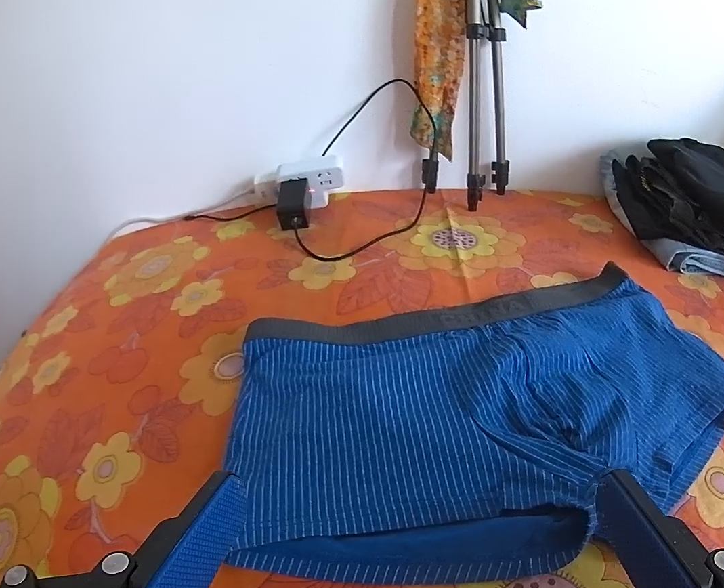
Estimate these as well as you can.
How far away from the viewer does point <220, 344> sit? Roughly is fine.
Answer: Around 0.36 metres.
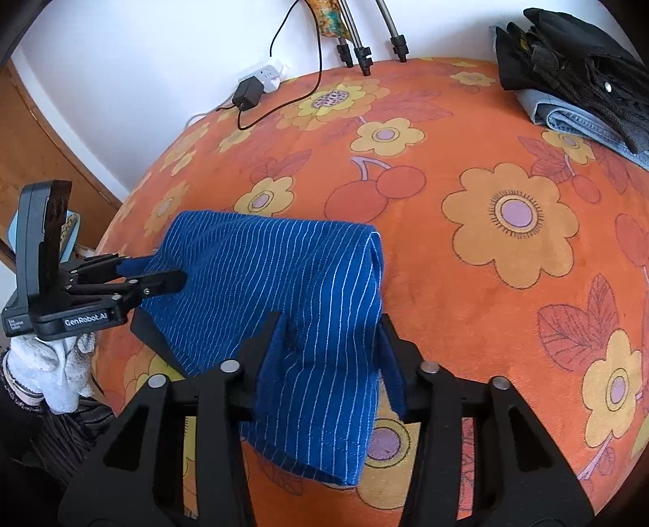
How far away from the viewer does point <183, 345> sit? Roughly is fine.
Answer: Around 0.15 metres.
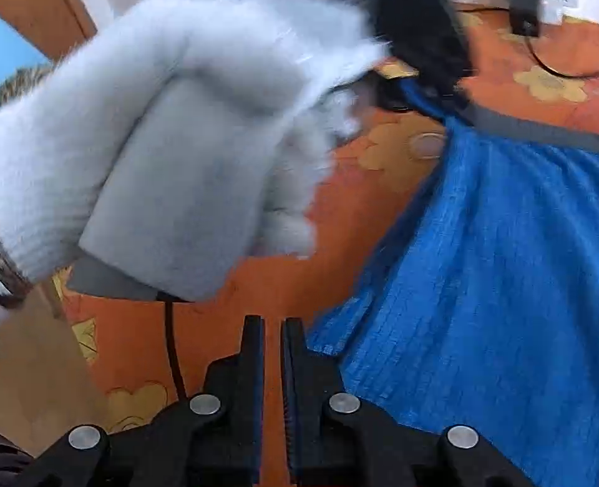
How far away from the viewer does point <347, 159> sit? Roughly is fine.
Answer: Around 0.27 metres.
